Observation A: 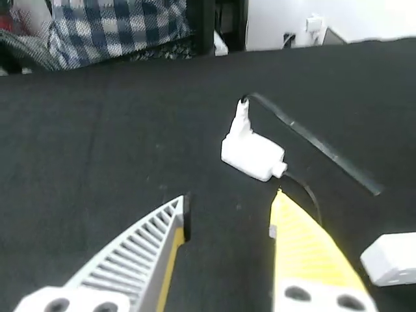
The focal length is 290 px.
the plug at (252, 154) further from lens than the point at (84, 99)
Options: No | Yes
No

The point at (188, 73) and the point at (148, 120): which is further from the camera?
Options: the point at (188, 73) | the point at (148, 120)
the point at (188, 73)

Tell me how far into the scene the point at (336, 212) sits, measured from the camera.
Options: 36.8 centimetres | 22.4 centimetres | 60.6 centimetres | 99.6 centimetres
22.4 centimetres

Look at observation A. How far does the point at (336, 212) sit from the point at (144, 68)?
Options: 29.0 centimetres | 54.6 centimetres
29.0 centimetres

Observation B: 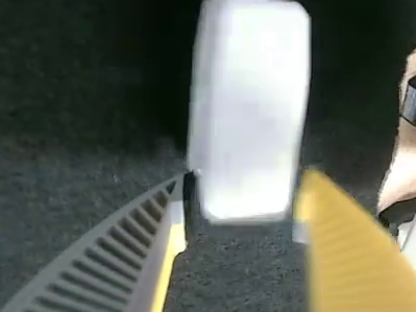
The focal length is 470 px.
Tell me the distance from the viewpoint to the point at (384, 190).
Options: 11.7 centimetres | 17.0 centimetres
17.0 centimetres

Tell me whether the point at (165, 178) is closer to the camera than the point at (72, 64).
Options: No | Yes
No

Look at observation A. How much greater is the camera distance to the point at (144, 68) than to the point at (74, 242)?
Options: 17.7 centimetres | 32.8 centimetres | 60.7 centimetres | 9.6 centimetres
17.7 centimetres

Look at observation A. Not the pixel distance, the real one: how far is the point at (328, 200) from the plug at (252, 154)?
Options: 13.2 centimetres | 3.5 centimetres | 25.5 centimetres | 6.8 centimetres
6.8 centimetres

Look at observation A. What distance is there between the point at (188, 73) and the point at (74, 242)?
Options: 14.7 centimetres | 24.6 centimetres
24.6 centimetres

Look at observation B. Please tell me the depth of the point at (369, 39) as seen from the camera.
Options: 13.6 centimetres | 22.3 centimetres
13.6 centimetres

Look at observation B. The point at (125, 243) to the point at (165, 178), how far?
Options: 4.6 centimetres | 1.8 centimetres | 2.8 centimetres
4.6 centimetres

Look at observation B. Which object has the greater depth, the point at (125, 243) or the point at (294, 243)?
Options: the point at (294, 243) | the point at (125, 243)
the point at (294, 243)

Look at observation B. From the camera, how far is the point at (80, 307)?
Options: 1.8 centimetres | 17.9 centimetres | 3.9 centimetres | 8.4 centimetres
8.4 centimetres

